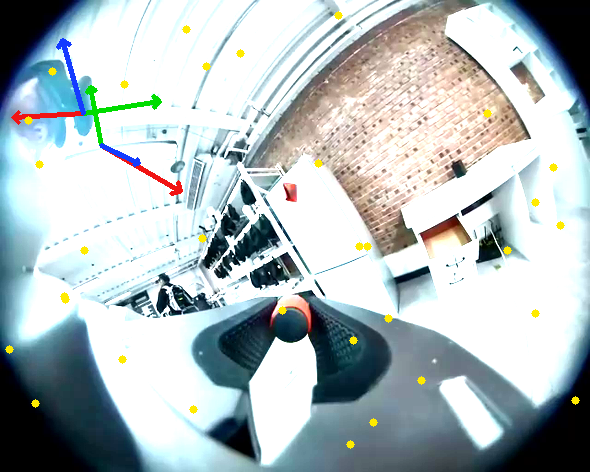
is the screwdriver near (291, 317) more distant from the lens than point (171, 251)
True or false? false
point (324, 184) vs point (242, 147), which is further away point (242, 147)
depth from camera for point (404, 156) approximately 1.05 metres
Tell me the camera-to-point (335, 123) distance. approximately 1.32 metres
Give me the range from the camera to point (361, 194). approximately 1.41 metres
